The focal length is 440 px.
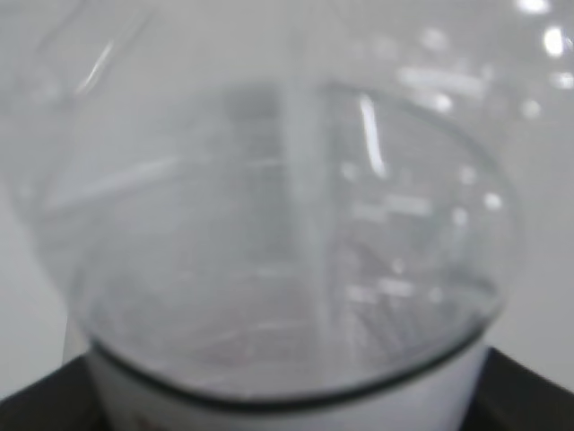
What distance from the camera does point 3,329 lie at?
12.82 inches
